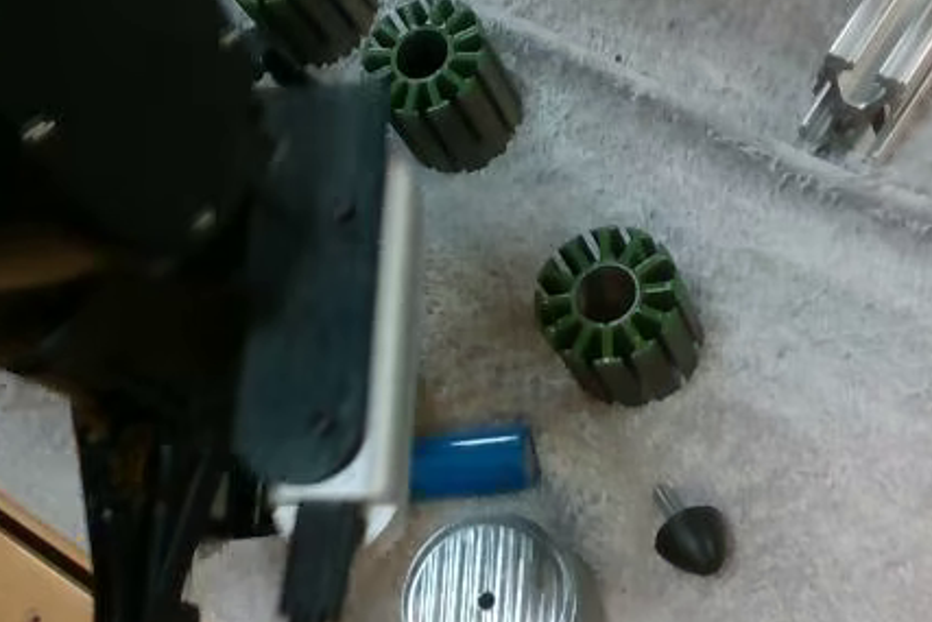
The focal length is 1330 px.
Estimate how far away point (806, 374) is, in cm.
36.3
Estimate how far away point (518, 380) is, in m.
0.391
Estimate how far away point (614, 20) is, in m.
0.417
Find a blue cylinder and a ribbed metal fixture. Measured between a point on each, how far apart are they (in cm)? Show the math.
Blue cylinder: at (492, 459), depth ≈ 37.0 cm
Ribbed metal fixture: at (492, 601), depth ≈ 34.4 cm
Gap across the image ≈ 3.5 cm
Depth gap = 37.0 - 34.4 = 2.6 cm
Total distance = sqrt(gap across the image^2 + depth gap^2) = sqrt(3.5^2 + 2.6^2) = 4.4 cm
